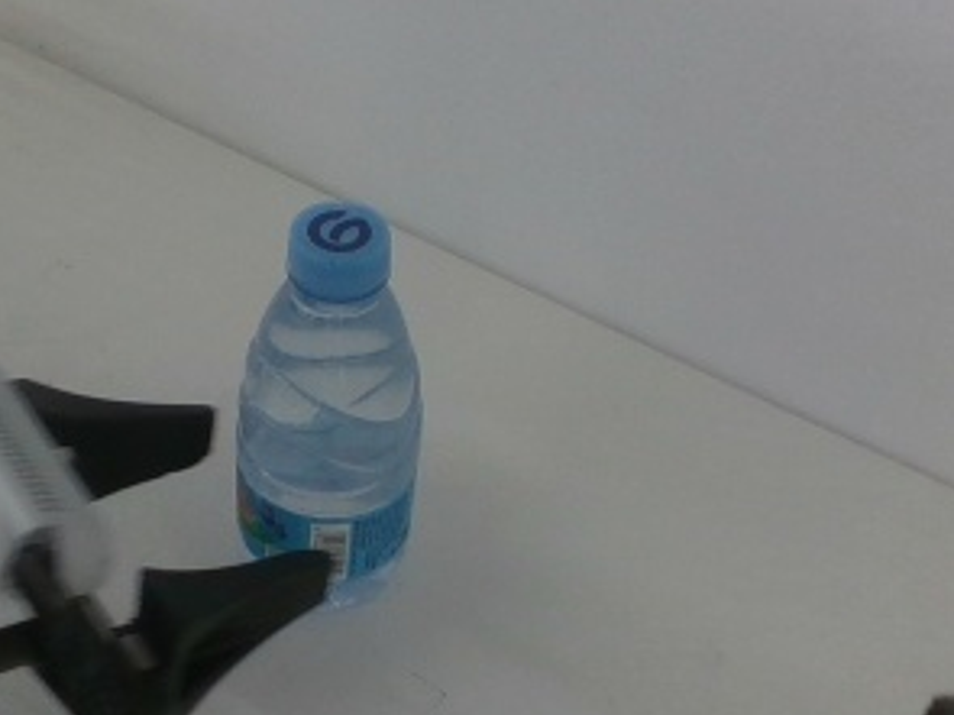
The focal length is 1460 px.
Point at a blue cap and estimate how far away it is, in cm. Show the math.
Pixel: (334, 234)
Opposite edges: (289, 253), (389, 253)
Span in pixels = 389 - 289 = 100 px
True span: about 3.0 cm
Distance = focal length * true span / span in pixels = 1460 * 3.0 / 100 = 43.8 cm
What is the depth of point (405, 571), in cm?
56.5
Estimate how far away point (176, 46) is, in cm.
71.4
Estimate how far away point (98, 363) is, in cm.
62.5
